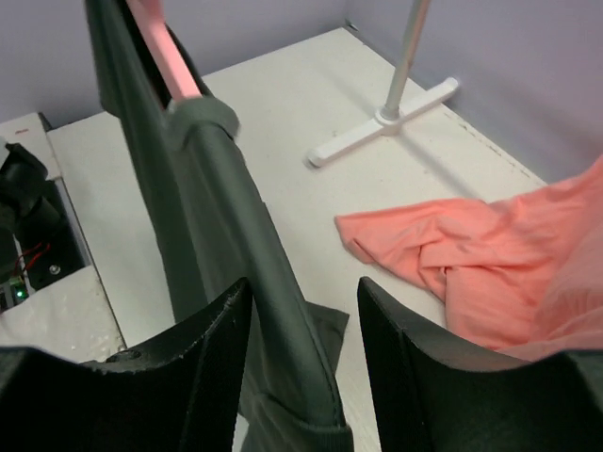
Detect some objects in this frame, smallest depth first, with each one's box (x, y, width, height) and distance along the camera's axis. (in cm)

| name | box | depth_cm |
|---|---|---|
| pink hanger | [127, 0, 74, 101] | 15.7 |
| pink cloth | [335, 157, 268, 203] | 51.2 |
| white metal stand | [307, 0, 152, 167] | 68.3 |

